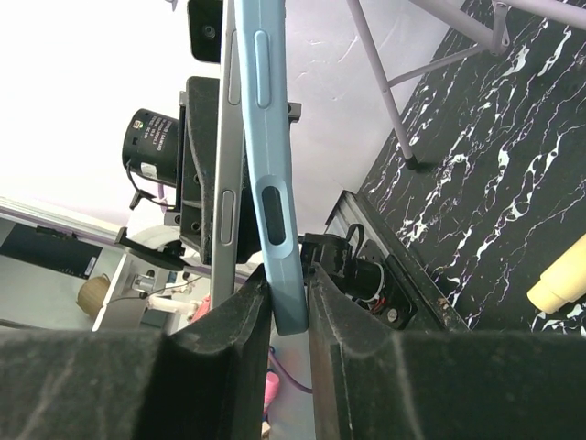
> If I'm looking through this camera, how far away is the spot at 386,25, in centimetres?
67.9 centimetres
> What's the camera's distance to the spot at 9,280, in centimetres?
301.6 centimetres
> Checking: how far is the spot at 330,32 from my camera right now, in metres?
0.677 metres
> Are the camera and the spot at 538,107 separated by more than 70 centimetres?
no
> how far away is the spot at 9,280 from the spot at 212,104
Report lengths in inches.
146.1 inches
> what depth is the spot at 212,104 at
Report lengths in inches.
8.3 inches
